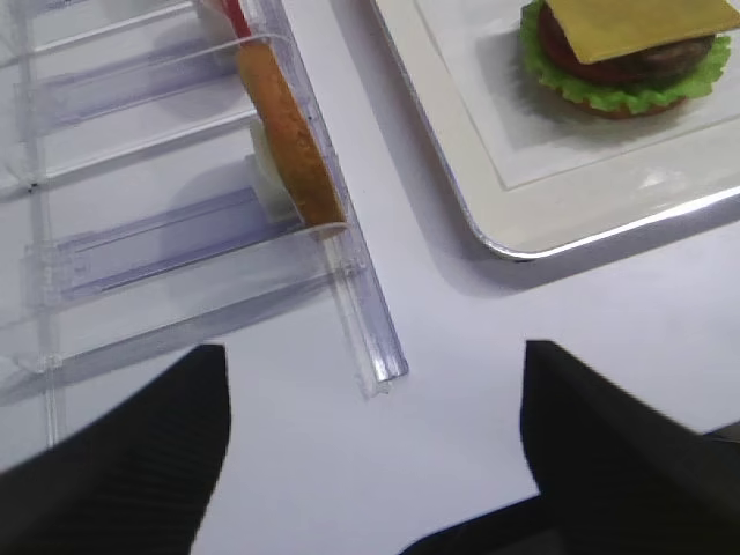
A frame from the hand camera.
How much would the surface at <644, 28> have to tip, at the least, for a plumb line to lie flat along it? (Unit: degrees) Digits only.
85
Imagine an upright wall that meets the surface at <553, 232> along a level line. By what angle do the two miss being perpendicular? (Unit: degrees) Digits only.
2
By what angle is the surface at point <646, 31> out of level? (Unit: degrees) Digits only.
5
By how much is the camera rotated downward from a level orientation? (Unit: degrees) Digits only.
68
